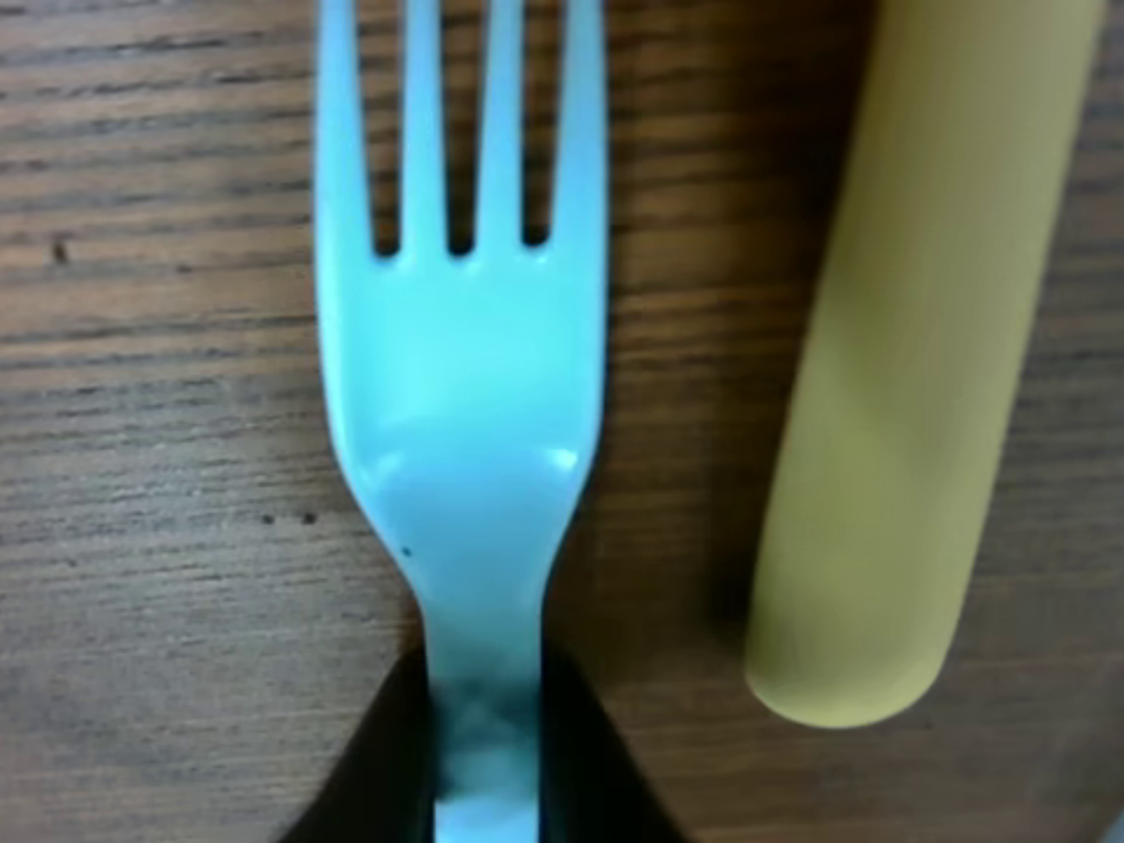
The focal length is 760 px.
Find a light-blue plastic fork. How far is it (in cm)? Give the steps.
Pixel: (462, 338)
Edge pixels: (331, 421), (598, 421)
Apparent size = 598 - 331 = 267 px
Real size ≈ 2.5 cm
Depth = focal length × real size / apparent size = 760 × 2.5 / 267 = 7.1 cm
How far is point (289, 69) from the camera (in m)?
0.060
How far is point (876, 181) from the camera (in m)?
0.062
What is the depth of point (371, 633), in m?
0.093
